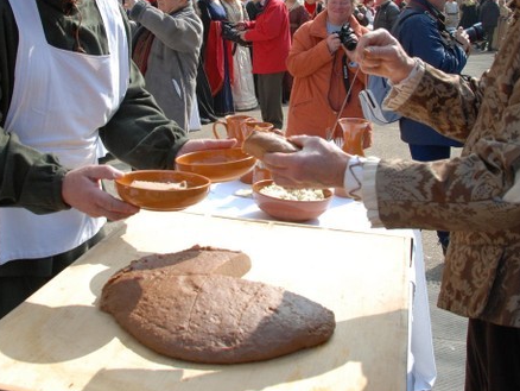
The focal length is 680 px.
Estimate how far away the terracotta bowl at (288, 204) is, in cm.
255.1
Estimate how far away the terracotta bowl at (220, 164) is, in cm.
203.9
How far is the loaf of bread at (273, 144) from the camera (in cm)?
166.4
